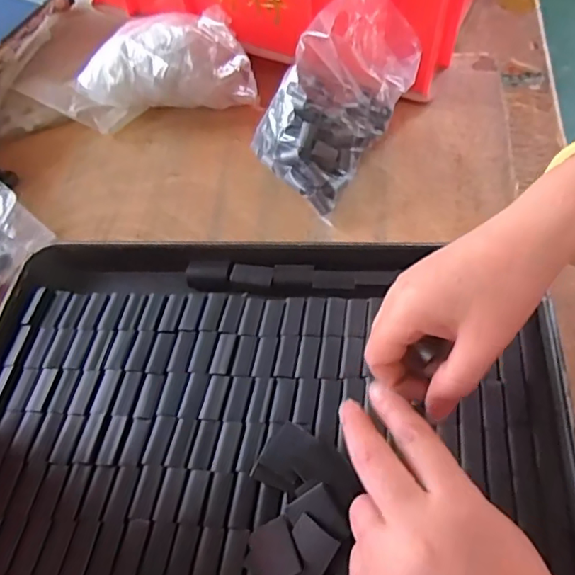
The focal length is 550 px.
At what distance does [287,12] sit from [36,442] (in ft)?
1.36

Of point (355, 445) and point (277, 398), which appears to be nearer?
point (355, 445)

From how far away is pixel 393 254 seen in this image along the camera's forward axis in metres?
0.41

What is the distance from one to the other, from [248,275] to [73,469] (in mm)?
172

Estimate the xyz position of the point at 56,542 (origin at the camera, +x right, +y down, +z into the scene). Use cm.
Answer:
(-13.2, 14.9, 33.7)

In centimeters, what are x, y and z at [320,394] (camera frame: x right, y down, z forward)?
(2.3, 7.0, 35.5)

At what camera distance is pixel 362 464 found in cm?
24.3

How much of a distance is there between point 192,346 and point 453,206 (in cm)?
23.7

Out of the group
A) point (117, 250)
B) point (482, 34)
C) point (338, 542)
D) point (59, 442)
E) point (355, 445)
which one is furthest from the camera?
point (482, 34)

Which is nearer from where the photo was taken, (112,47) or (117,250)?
(117,250)

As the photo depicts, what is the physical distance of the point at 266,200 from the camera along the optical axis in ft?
1.59

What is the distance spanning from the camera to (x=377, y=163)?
487mm

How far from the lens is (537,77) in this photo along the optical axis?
54.1 cm

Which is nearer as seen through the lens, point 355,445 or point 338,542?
point 355,445

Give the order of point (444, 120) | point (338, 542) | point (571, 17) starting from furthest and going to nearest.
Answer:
point (571, 17) > point (444, 120) > point (338, 542)

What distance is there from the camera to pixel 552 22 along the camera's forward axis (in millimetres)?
1692

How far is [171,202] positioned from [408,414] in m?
0.32

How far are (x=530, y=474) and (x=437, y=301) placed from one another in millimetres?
133

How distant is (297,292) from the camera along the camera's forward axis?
0.41 metres

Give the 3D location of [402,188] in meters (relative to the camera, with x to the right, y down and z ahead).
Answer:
(0.102, -0.085, 0.465)

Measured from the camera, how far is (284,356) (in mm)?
374

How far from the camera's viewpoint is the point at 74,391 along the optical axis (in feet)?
1.27
